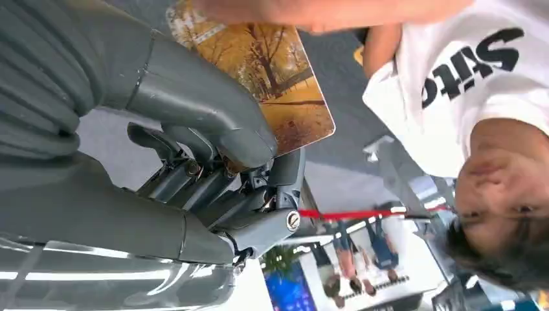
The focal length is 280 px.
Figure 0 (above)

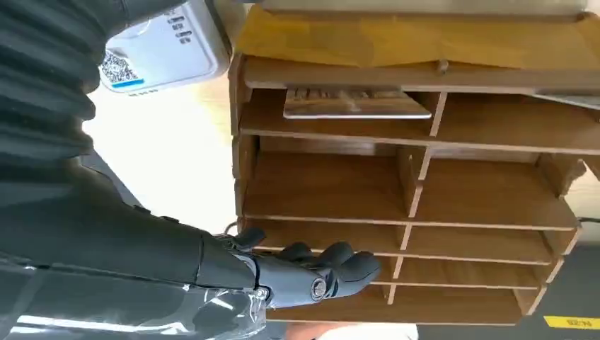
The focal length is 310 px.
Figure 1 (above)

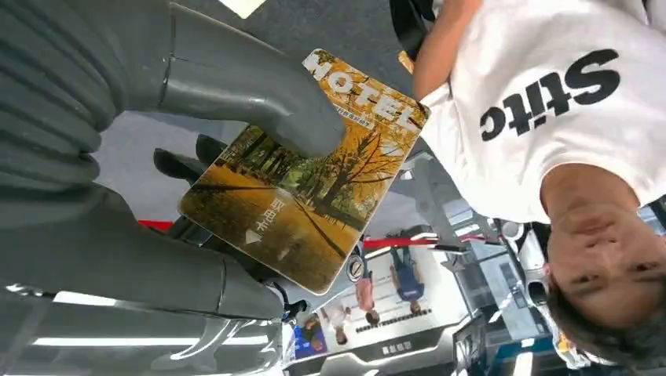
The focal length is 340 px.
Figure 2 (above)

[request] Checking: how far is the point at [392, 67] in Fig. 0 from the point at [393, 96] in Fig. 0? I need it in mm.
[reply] about 75 mm
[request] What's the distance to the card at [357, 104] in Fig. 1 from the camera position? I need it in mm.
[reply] about 125 mm
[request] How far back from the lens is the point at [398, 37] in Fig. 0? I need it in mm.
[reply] about 666 mm
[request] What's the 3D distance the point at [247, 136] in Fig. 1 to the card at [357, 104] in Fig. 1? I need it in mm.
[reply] about 74 mm
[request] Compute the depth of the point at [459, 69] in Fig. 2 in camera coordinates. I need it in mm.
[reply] about 708 mm
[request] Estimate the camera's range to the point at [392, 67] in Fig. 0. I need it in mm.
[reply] about 719 mm
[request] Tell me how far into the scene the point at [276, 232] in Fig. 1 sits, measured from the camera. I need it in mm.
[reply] about 195 mm
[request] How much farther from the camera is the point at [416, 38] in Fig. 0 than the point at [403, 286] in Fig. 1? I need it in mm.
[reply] 417 mm
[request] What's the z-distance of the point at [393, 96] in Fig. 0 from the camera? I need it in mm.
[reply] about 738 mm
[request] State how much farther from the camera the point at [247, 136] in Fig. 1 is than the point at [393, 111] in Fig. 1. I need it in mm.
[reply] about 59 mm
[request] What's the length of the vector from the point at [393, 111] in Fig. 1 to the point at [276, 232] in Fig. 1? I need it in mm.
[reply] about 112 mm
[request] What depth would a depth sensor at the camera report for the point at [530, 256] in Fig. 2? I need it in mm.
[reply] about 1692 mm
